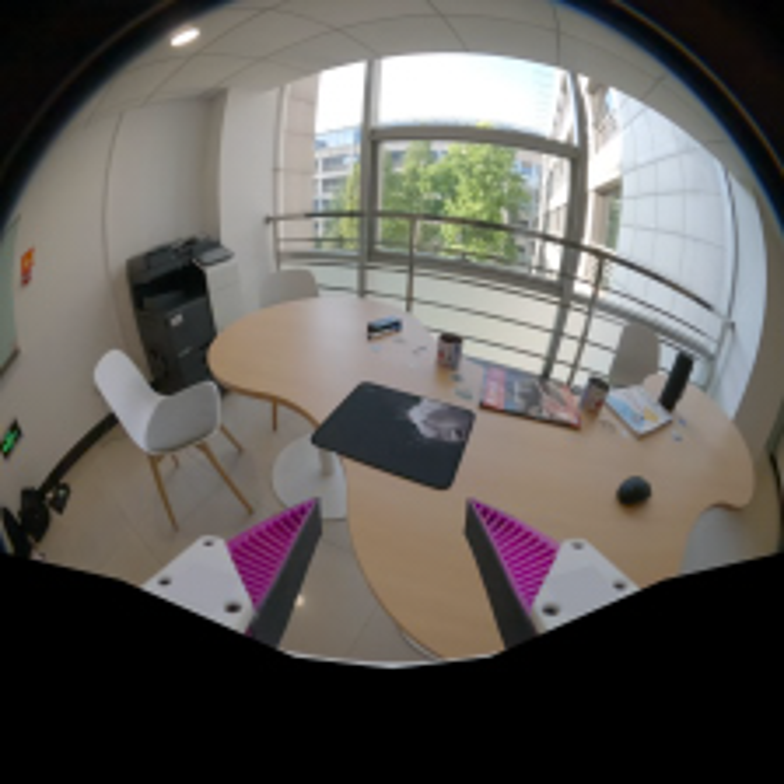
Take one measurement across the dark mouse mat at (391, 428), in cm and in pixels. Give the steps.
True span ≈ 30.1 cm
Endpoints: (333, 409), (462, 452)
Span in the image = √((462 − 333)² + (452 − 409)²) = 136 px
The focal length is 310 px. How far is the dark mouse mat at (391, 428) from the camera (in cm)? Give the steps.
Depth = focal length × true span ÷ span in the image = 310 × 30.1 ÷ 136 = 68.6 cm
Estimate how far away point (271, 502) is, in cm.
131.1
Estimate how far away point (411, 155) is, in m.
1.698
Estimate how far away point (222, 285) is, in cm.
165.0
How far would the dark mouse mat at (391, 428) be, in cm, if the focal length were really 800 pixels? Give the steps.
Depth = focal length × true span ÷ span in the image = 800 × 30.1 ÷ 136 = 177.1 cm
